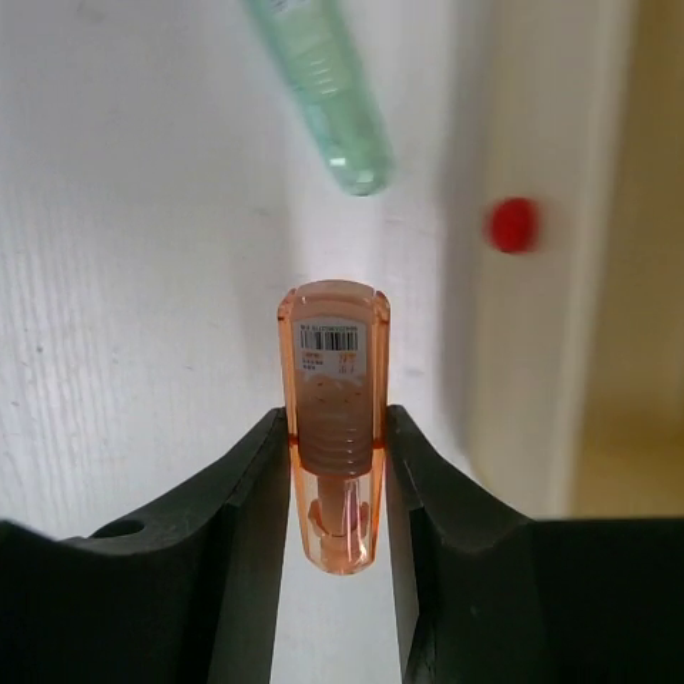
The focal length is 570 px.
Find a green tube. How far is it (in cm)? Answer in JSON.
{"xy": [304, 32], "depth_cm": 19.1}
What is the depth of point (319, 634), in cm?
27.6
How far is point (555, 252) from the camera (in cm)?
17.8
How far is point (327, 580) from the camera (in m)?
0.266
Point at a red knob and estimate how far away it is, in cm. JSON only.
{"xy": [513, 220], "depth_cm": 18.4}
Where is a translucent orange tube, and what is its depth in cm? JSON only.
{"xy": [332, 319], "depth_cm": 12.0}
